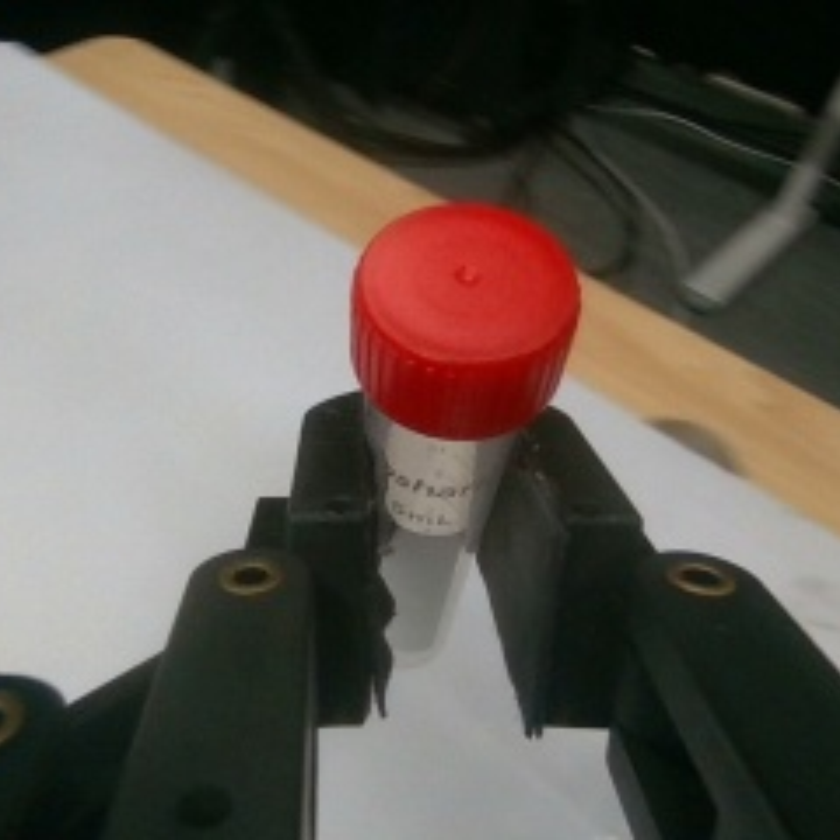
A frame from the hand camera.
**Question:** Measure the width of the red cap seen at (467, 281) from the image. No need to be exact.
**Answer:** Around 2 cm, I'd say.

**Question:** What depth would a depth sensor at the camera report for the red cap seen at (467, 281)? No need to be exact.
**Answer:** It's roughly 7 cm from the lens.

